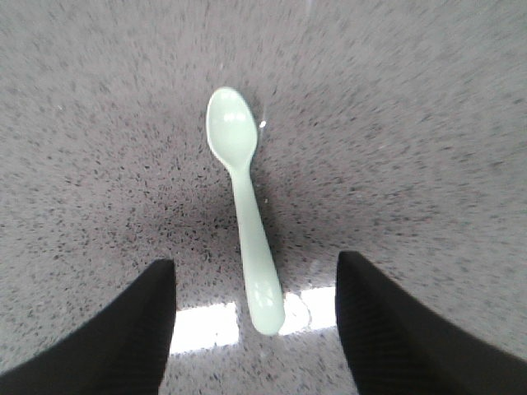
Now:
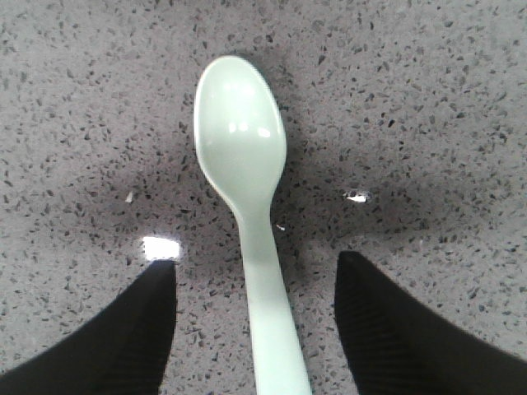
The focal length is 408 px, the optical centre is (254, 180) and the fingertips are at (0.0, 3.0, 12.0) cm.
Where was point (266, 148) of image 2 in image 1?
[245, 126]
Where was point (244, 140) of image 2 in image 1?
[232, 121]
